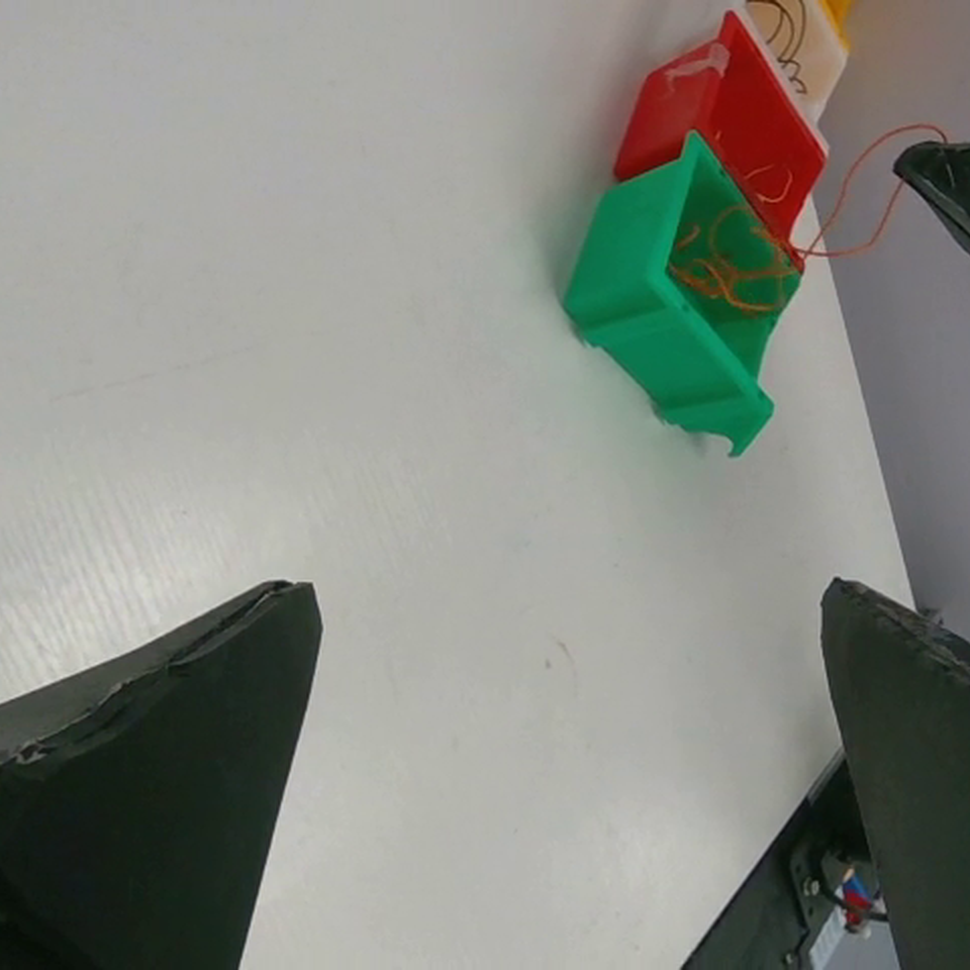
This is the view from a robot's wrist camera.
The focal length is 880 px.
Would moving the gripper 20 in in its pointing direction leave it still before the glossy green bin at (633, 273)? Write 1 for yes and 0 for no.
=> 0
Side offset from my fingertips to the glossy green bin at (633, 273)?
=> Right: 1.3 in.
